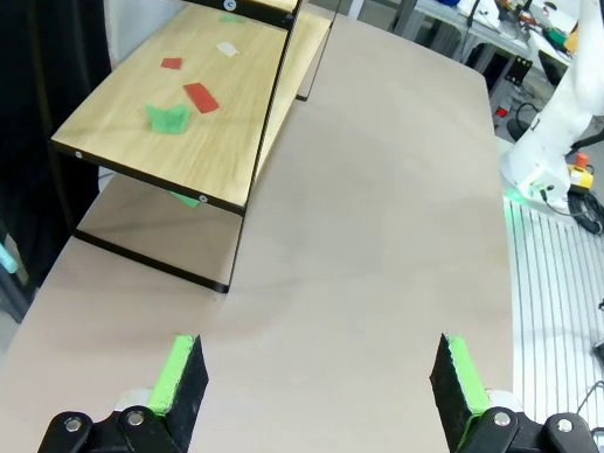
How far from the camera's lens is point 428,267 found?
57.8cm

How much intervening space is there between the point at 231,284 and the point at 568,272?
80.6cm

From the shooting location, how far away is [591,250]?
935mm

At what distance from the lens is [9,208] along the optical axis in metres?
0.650

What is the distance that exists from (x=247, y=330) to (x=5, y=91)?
0.464 meters

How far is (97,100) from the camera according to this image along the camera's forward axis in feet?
1.267

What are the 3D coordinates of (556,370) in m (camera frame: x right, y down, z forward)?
(0.497, 0.285, 0.693)

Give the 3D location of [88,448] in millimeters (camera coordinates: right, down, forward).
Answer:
(-52, 54, 84)

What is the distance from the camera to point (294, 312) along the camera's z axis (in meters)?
0.490

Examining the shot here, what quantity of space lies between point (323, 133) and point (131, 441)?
640 millimetres

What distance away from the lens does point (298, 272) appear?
523 millimetres

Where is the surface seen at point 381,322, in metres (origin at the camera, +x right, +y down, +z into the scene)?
(0.098, 0.119, 0.508)

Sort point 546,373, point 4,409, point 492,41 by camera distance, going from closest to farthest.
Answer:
1. point 4,409
2. point 546,373
3. point 492,41

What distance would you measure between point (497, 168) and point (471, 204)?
0.148 metres

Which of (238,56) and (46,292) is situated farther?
(238,56)

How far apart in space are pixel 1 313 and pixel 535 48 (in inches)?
101.86

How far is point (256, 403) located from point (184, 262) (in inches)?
7.33

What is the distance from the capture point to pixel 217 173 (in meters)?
0.370

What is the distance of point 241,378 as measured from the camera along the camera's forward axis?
1.403 ft

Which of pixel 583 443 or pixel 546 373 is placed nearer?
pixel 583 443

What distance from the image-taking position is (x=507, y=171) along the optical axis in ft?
3.239

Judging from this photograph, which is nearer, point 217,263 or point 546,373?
point 217,263

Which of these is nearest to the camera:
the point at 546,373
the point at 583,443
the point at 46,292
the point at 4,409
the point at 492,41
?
the point at 583,443
